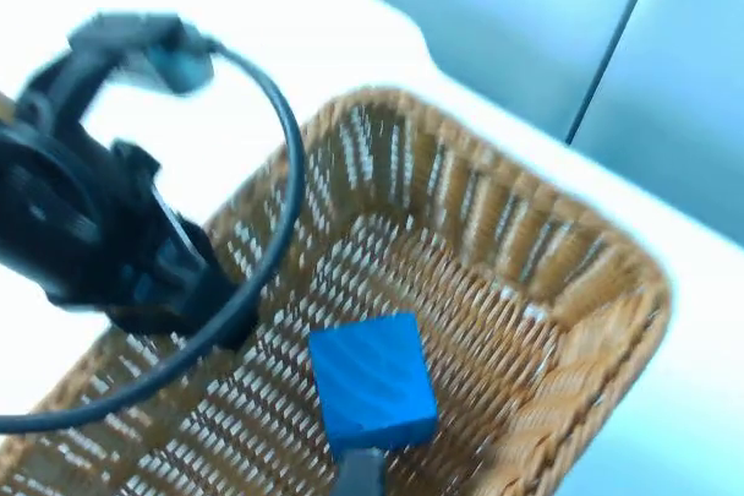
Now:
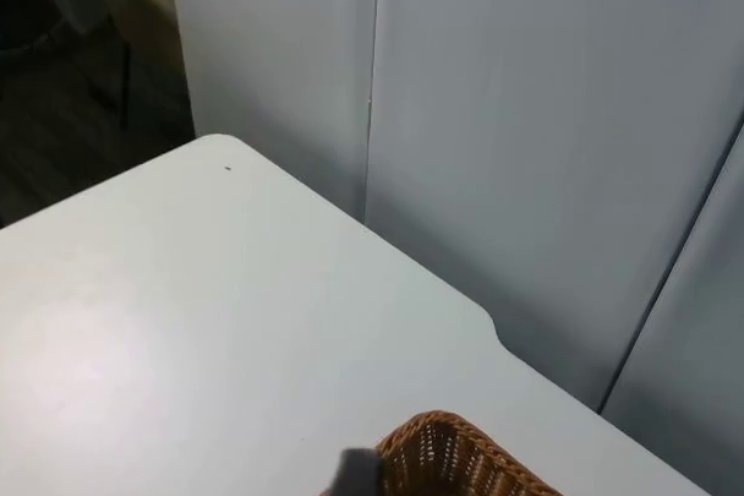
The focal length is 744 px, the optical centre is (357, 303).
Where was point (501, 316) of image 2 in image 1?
[434, 29]
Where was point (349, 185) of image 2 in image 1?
out of view
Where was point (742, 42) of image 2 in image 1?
out of view
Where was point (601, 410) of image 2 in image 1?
[571, 139]
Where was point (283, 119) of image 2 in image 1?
out of view
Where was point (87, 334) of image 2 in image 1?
out of view
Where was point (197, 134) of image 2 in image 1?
out of view
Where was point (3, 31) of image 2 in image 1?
out of view
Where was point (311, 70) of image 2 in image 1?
out of view
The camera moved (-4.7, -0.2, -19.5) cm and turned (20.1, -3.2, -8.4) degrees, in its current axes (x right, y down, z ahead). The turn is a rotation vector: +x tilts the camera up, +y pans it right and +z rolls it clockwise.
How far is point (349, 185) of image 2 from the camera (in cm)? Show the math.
Same point in image 1: out of view, so can't triangulate
Depth by eye ≈ 99.8 cm
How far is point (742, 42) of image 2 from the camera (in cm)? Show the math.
Same point in image 1: out of view, so can't triangulate
Depth by eye ≈ 51.8 cm
